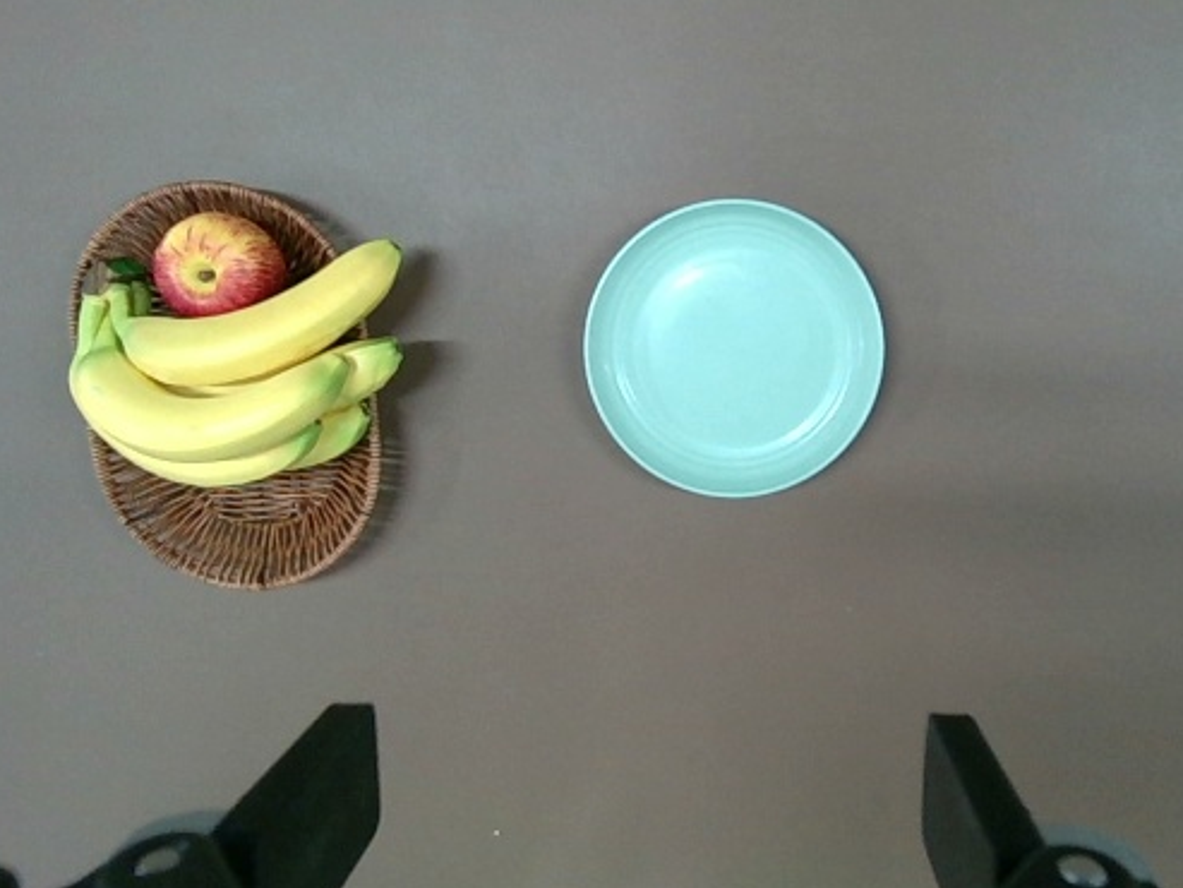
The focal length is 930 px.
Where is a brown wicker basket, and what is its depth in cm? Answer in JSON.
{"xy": [274, 534], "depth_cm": 66.9}
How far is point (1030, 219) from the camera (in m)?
0.618
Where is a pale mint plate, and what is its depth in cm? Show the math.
Location: (733, 320)
Opposite edges: (586, 348), (884, 348)
Apparent size = 884 - 586 = 298 px
Physical size ≈ 19.8 cm
Depth = focal length × physical size / apparent size = 930 × 19.8 / 298 = 61.8 cm
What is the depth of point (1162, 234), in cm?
61.6
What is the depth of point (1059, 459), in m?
0.644
